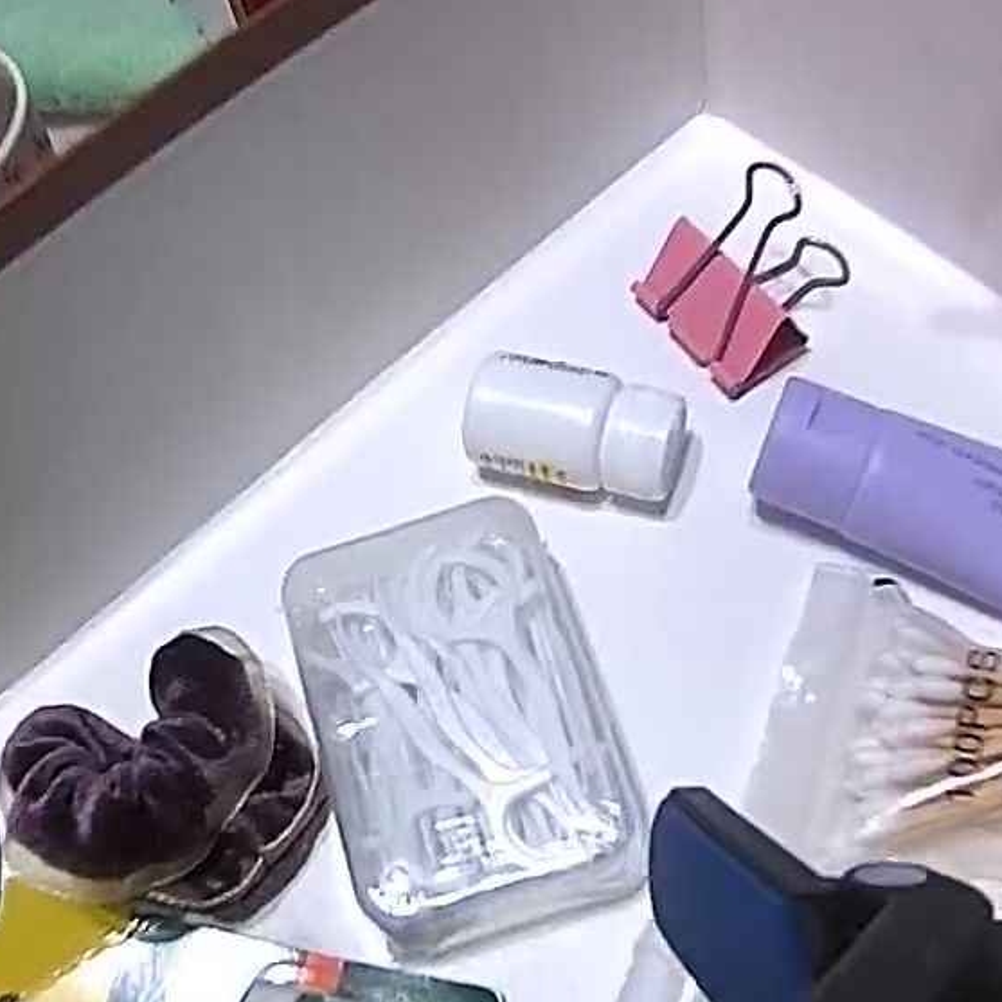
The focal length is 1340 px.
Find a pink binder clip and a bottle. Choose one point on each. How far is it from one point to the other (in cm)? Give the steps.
Pink binder clip: at (725, 322), depth ≈ 31.4 cm
Bottle: at (535, 420), depth ≈ 29.7 cm
Difference across the image ≈ 5.6 cm
Depth difference = 31.4 - 29.7 = 1.7 cm
Straight-line distance = sqrt(difference across the image^2 + depth difference^2) = sqrt(5.6^2 + 1.7^2) = 5.9 cm
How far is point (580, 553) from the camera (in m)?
0.303
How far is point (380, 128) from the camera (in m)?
0.285
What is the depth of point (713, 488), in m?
0.304
